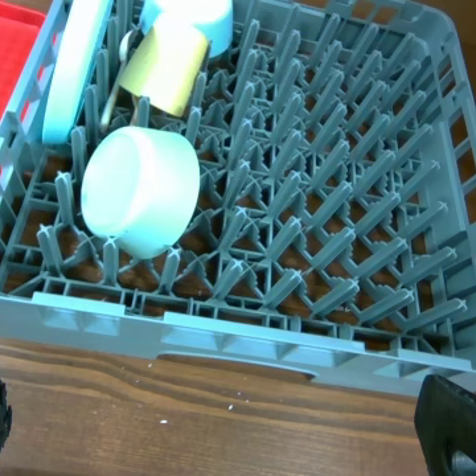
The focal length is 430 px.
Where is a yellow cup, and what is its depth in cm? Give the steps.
Location: (165, 61)
Opposite edges: (149, 98), (191, 25)
Size in pixels = √((191 - 149)² + (98 - 25)²) = 84 px
Actual size ≈ 8.1 cm
Depth = focal length · actual size / size in pixels = 430 · 8.1 / 84 = 41.5 cm
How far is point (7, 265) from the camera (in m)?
0.397
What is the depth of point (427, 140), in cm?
55.4
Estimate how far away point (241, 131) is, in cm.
46.4
